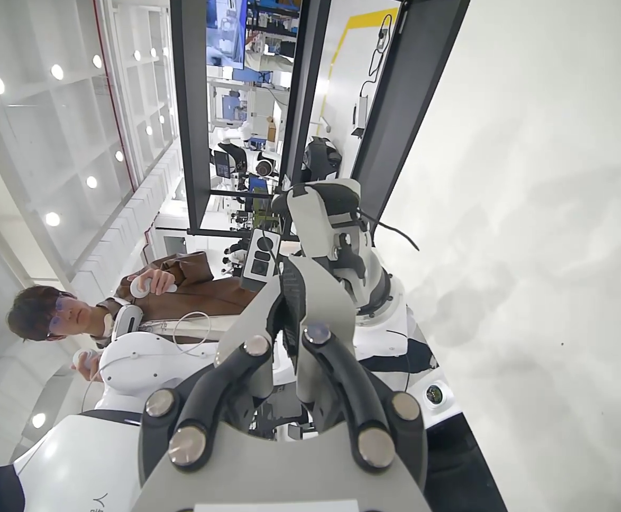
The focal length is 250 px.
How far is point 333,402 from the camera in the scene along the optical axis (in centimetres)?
7.6

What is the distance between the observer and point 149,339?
44.2 centimetres

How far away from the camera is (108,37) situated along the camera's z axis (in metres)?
3.044

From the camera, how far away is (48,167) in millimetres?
2660

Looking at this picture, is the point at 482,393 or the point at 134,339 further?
the point at 134,339

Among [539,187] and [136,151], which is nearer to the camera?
[539,187]

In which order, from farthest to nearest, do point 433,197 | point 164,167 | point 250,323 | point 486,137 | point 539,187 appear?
point 164,167 → point 433,197 → point 486,137 → point 539,187 → point 250,323

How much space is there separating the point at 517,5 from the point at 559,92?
125 mm

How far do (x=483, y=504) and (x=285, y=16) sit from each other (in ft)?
10.271

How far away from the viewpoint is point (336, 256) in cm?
17.7

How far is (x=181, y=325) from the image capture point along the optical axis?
748mm

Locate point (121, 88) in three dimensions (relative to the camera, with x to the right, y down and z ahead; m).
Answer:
(-2.779, -2.467, 3.423)

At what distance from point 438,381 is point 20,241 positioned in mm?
3765

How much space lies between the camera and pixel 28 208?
92.97 inches

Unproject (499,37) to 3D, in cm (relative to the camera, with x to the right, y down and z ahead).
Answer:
(22.0, -25.3, 27.8)

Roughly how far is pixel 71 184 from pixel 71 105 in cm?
100.9

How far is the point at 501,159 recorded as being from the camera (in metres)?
0.288

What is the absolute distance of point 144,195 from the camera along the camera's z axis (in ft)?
13.039

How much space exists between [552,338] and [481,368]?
0.096 meters

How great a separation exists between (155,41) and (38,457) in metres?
5.552

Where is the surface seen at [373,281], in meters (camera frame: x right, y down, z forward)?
(0.056, 0.023, 0.231)

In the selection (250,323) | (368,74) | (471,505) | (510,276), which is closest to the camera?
(250,323)

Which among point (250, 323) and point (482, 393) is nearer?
point (250, 323)
